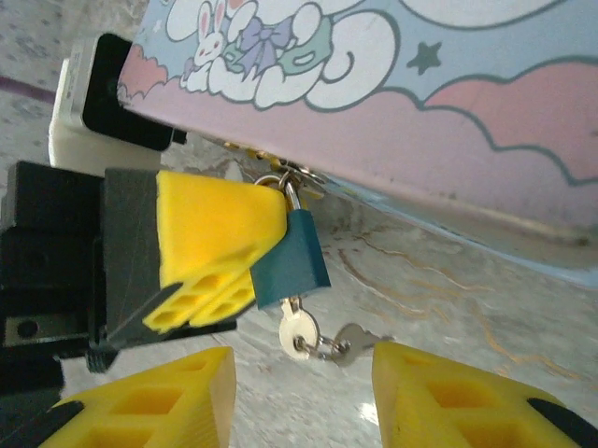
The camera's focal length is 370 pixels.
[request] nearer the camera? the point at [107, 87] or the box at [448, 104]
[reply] the box at [448, 104]
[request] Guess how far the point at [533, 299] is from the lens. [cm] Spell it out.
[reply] twelve centimetres
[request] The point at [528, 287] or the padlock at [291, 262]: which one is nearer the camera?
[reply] the padlock at [291, 262]
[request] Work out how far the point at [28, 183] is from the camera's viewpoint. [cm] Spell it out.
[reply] twelve centimetres
